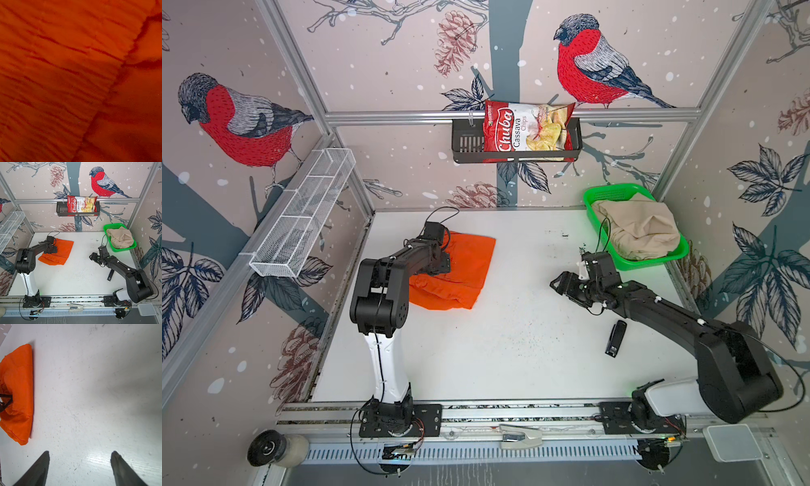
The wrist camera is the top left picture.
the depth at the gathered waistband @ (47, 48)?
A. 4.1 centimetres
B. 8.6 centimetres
B
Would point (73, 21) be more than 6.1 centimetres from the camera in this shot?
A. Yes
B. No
A
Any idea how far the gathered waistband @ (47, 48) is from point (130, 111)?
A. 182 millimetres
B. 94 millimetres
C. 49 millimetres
C
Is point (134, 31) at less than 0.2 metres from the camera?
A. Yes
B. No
A
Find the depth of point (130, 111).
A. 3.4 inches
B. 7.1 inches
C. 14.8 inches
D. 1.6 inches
A
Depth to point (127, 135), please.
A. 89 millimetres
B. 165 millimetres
A
